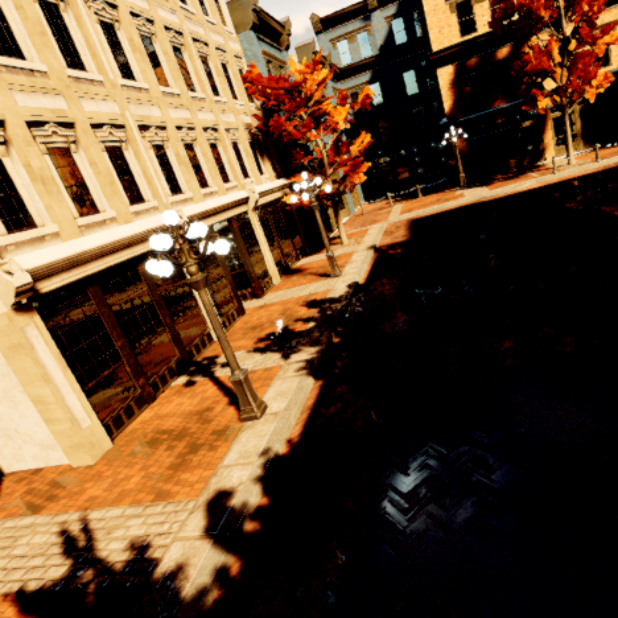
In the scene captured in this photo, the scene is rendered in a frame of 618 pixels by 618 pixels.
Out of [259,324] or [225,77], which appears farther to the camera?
[225,77]

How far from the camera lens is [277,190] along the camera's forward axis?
18.8m

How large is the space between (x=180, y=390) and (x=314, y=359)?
10.8ft

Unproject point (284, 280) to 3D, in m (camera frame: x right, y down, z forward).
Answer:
(-0.91, -1.16, 17.20)

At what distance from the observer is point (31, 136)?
8.26 meters

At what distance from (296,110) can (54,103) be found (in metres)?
10.2

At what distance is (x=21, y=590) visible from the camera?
5521mm

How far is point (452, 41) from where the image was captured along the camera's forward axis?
24.2 meters

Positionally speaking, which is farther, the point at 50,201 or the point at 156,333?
the point at 156,333

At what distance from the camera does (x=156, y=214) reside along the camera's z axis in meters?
11.4

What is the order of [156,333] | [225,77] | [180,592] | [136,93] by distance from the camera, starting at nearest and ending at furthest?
[180,592], [156,333], [136,93], [225,77]

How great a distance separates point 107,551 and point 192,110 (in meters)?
12.4

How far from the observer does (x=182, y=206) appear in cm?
1252

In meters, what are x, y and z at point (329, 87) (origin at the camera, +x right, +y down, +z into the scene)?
(1.69, -17.02, 32.39)

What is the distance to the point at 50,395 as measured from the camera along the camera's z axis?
7.57 m

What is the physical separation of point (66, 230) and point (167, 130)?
5340 mm

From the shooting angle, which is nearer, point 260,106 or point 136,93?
point 136,93

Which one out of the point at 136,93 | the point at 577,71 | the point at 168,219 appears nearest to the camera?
the point at 168,219

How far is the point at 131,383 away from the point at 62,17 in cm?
820

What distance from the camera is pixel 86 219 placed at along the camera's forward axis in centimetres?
916

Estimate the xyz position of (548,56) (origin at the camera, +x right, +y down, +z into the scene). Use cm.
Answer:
(1145, -1207, 1907)

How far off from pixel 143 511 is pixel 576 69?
23.8m

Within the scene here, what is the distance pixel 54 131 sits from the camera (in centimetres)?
890
